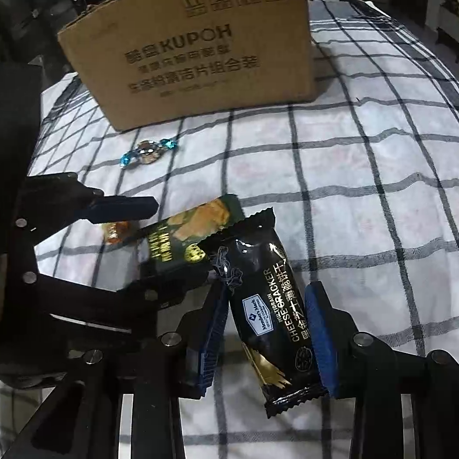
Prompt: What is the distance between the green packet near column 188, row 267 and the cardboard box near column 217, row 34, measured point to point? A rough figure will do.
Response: 7in.

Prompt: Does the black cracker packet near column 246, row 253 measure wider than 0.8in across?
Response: Yes.

